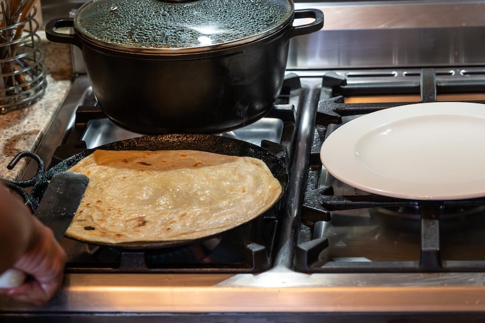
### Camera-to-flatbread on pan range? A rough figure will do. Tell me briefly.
Around 107cm.

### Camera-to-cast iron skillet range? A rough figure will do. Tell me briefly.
Close to 115cm.

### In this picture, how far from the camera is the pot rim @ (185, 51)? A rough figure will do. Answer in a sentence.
The camera is 108cm from the pot rim @ (185, 51).

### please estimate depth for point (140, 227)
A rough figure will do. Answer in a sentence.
The camera is 101cm from point (140, 227).

